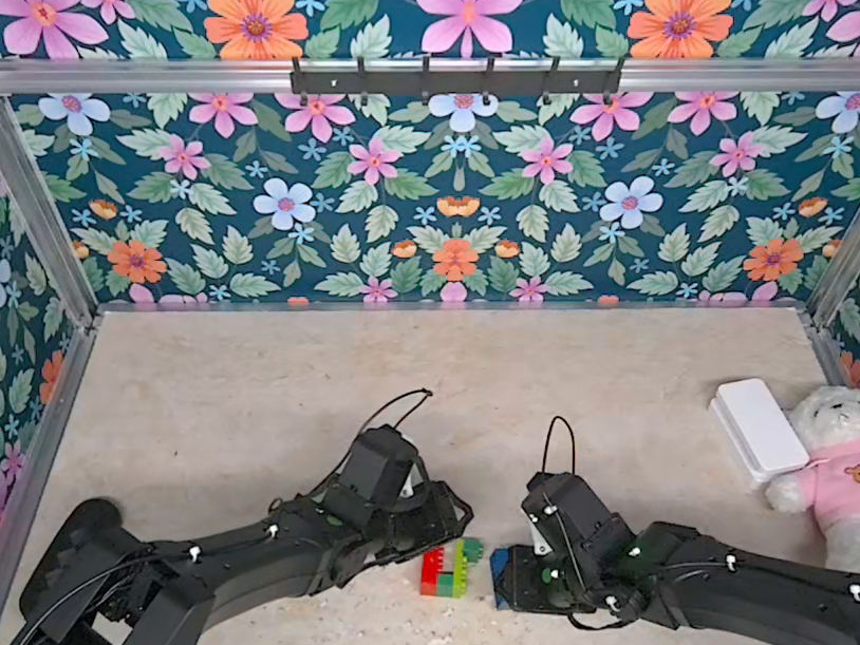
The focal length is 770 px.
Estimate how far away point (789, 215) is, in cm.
113.8
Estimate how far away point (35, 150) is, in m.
1.042
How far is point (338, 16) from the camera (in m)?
0.905
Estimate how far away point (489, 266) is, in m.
1.209
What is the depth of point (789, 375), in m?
1.142
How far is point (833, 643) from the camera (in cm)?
50.6
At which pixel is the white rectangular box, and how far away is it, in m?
(756, 431), 1.025 m
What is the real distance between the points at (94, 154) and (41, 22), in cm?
18.1
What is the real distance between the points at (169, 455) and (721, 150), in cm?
85.8
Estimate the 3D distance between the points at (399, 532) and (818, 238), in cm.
81.2
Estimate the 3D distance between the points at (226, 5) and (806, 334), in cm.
95.6
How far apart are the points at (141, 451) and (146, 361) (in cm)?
15.9
